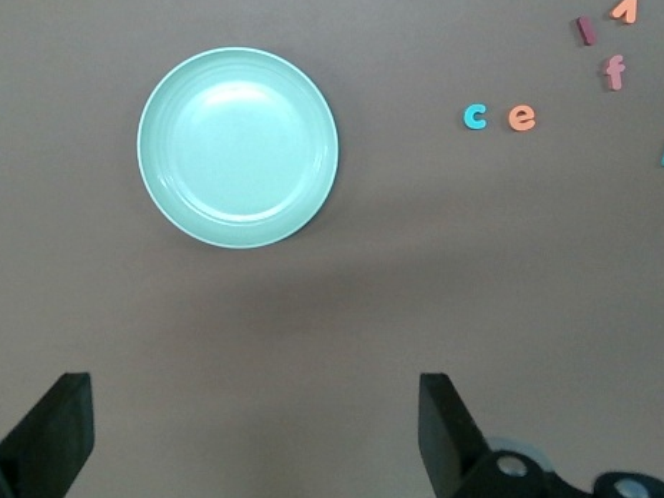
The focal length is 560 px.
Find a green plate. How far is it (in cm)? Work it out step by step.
Pixel: (236, 148)
Opposite edges: (136, 148), (338, 148)
Apparent size = 338 - 136 = 202 px
Physical size ≈ 19.8 cm
Depth = focal length · physical size / apparent size = 560 · 19.8 / 202 = 54.9 cm
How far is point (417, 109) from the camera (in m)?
0.552
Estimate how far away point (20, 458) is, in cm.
11.3
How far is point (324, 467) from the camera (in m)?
0.616
